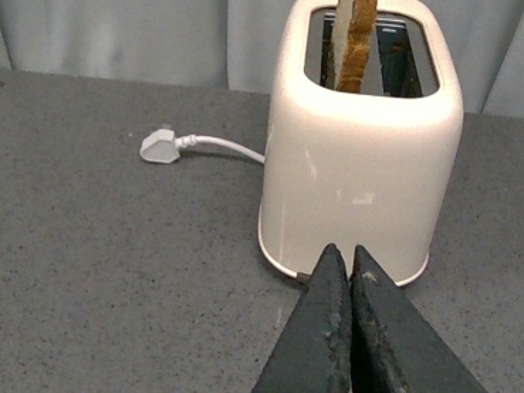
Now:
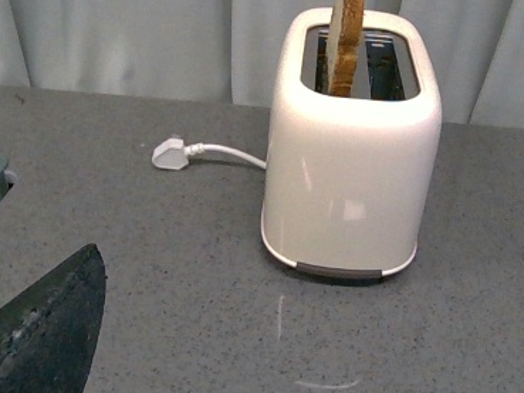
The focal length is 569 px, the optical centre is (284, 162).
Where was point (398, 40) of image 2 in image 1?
[412, 25]
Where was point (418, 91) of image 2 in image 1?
[436, 87]
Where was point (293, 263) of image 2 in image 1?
[293, 273]
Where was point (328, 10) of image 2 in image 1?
out of view
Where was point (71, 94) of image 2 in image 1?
[55, 77]
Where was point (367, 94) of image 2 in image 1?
[378, 88]
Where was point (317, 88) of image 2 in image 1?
[322, 80]
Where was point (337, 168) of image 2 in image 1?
[344, 172]
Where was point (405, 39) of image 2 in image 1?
[420, 24]
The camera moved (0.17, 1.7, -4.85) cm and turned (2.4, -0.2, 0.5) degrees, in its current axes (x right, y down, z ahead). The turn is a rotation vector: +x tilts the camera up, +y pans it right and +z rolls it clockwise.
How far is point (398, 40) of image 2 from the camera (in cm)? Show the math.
In image 1: (412, 25)
Lens distortion: small
Corrected for the turn = (412, 25) rotated by (-2.4, 0.2, -0.5) degrees = (412, 49)
Disparity in x = 412 − 398 = 14 px
Pixels from centre = 412 − 284 = 128 px
Depth = (focal length × move right − pixels from centre × move ahead) ÷ disparity = (569 × 0.17 − 128 × (-4.85)) ÷ 14 = (96.73 − (-620.8)) ÷ 14 = 717.53 ÷ 14 = 51.3 cm
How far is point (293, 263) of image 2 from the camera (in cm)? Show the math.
In image 1: (293, 273)
Lens distortion: small
Corrected for the turn = (293, 273) rotated by (-2.4, 0.2, -0.5) degrees = (296, 298)
Disparity in y = 298 − 263 = 35 px
Pixels from centre = 298 − 162 = 136 px
Depth = (focal length × move down − pixels from centre × move ahead) ÷ disparity = (569 × 1.7 − 136 × (-4.85)) ÷ 35 = (967.3 − (-659.6)) ÷ 35 = 1626.9 ÷ 35 = 46.5 cm
